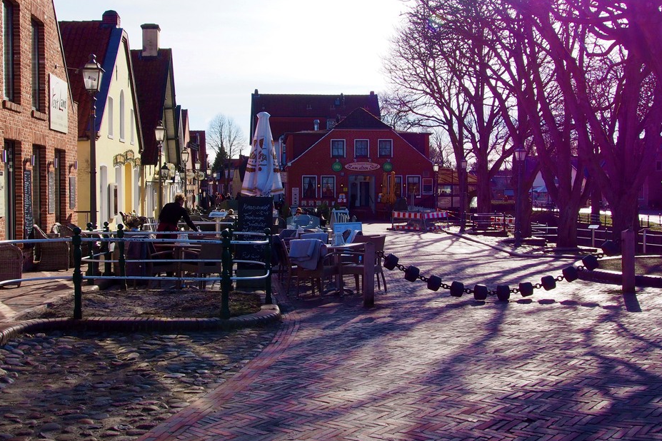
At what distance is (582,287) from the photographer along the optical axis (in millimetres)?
12549

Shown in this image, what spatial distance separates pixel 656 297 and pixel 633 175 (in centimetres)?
1020

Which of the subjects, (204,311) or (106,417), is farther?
(204,311)

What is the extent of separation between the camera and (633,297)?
11123 millimetres

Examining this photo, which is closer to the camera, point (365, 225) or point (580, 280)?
point (580, 280)

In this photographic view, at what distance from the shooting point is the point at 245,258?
13181 mm

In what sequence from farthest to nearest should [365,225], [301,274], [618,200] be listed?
[365,225] → [618,200] → [301,274]

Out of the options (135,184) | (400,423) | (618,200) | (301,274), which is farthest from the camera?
(135,184)

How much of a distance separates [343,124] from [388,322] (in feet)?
164

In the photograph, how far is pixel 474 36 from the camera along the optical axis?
1986 cm

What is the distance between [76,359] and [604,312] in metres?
6.62

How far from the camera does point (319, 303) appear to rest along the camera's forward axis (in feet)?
35.4

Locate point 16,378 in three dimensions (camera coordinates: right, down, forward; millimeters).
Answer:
(-2656, 1333, 6176)

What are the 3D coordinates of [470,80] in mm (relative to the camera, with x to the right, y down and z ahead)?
(6215, -6235, 32372)

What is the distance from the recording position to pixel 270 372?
6.40 meters

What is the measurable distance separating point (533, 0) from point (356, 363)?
12.8 m

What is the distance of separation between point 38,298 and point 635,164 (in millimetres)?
16667

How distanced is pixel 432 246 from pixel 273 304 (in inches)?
585

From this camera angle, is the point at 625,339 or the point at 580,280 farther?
the point at 580,280

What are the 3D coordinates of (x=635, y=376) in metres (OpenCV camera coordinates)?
(2.52, 1.29, 6.12)

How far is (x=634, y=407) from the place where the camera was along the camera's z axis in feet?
17.1

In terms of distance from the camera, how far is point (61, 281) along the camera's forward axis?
12.5 metres

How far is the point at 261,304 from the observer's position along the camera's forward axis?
9.74 m
